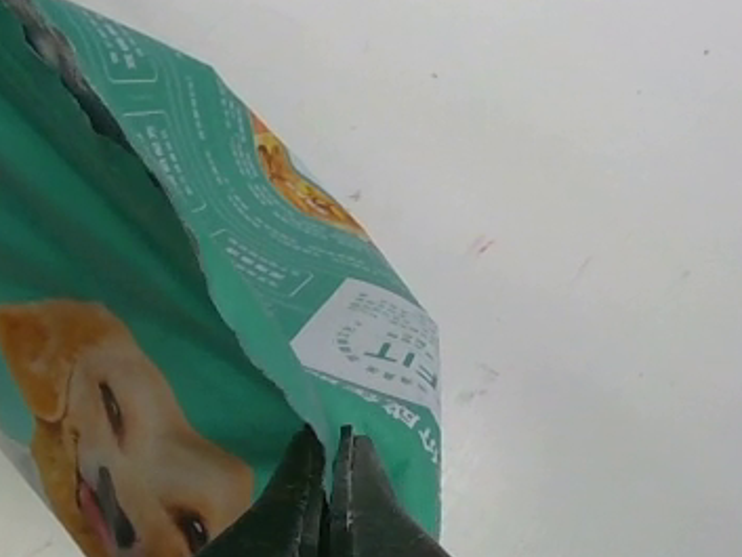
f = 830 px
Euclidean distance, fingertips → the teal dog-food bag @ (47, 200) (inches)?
~2.8 in
